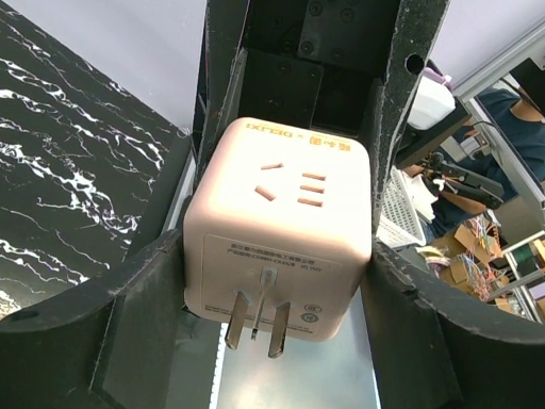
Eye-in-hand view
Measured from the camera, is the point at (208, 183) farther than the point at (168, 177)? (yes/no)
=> no
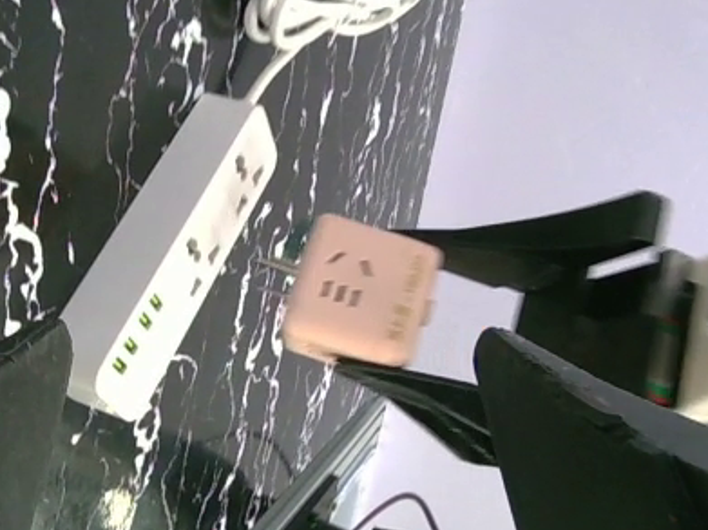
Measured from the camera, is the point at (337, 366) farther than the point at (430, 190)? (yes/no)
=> no
